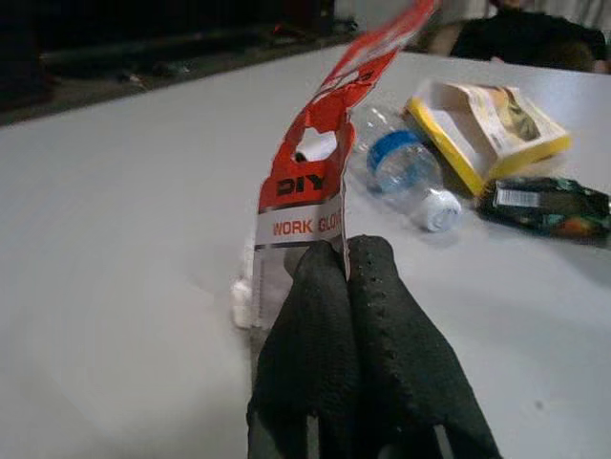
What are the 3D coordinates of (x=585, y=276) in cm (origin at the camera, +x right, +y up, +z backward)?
(18.7, -3.3, -26.1)

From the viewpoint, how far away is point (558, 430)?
0.563ft

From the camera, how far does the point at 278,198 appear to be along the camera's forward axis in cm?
12.4

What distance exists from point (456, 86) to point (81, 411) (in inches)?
14.13

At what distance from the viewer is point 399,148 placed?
0.314 metres

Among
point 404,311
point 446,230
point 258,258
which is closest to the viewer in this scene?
point 404,311

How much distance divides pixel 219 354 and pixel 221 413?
0.031 metres

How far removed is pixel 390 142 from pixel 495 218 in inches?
4.14

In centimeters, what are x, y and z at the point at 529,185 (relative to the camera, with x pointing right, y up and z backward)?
(16.5, 3.2, -29.1)

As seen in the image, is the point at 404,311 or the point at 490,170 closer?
the point at 404,311

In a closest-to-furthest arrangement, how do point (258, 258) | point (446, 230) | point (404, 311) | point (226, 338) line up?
point (404, 311) → point (258, 258) → point (226, 338) → point (446, 230)

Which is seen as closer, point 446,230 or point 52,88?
point 446,230

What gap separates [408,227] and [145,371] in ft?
0.673

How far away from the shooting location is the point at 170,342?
0.201m

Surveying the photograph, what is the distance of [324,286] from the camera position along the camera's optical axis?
73mm

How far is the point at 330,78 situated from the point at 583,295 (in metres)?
0.227

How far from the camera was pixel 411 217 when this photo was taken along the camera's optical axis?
0.299 meters

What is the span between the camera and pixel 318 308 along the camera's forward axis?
0.067 metres

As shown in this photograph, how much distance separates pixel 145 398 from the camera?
0.177 metres

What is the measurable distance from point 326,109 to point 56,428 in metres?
0.174

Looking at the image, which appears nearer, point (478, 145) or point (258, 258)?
point (258, 258)

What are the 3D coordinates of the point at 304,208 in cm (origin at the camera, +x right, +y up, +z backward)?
(-0.2, 0.6, -11.7)

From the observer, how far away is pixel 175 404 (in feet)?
0.573
